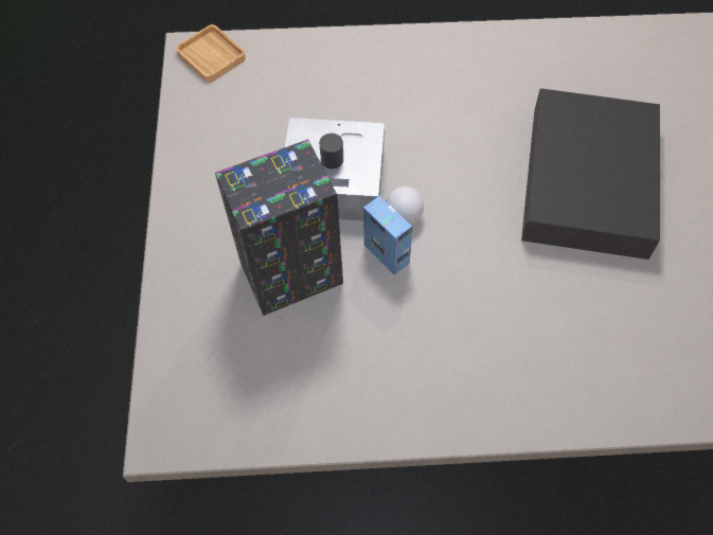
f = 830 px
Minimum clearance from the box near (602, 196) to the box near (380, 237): 168 mm
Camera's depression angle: 61°
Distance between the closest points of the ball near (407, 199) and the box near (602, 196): 148 mm
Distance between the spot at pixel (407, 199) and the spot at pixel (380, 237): 81 mm
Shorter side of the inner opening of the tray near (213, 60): 74 mm
